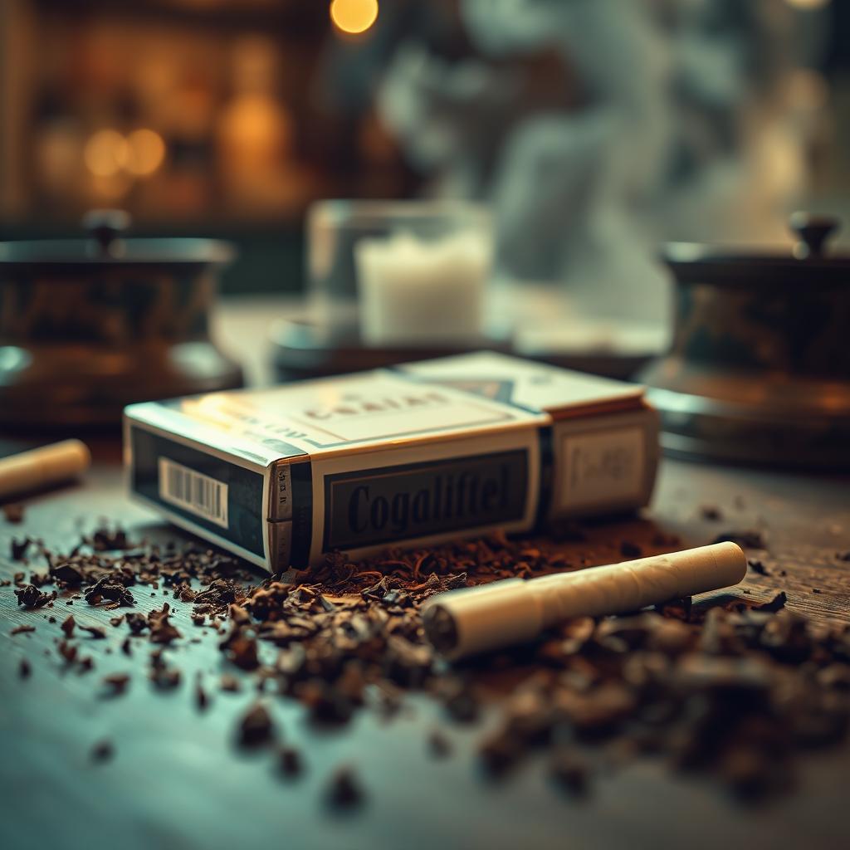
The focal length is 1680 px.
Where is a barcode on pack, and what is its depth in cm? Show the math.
Location: (192, 491)
Edges: (159, 468), (226, 514)
Apparent size = sqrt((226 - 159)^2 + (514 - 468)^2) = 81 px
Real size: about 1.6 cm
Depth = focal length * real size / apparent size = 1680 * 1.6 / 81 = 33.2 cm
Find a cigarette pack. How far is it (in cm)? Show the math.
Location: (392, 459)
Edges: (129, 476), (656, 437)
Apparent size = sqrt((656 - 129)^2 + (476 - 437)^2) = 528 px
Real size: about 10.4 cm
Depth = focal length * real size / apparent size = 1680 * 10.4 / 528 = 33.1 cm
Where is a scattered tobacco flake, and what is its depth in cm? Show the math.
Location: (743, 539)
Edges: (715, 537), (766, 542)
Apparent size = sqrt((766 - 715)^2 + (542 - 537)^2) = 51 px
Real size: about 1.0 cm
Depth = focal length * real size / apparent size = 1680 * 1.0 / 51 = 32.9 cm
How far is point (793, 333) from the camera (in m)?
0.390
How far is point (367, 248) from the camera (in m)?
0.507
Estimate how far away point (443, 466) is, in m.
0.324
